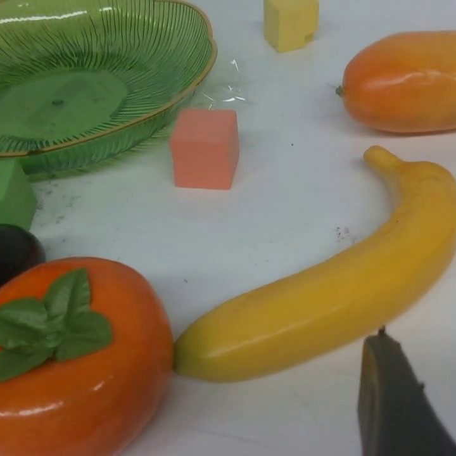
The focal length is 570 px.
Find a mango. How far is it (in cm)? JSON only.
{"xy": [431, 81], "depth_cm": 34.8}
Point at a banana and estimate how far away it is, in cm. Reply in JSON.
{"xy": [313, 311], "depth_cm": 24.6}
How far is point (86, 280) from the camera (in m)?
0.22
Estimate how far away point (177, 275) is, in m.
0.31
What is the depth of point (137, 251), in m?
0.32
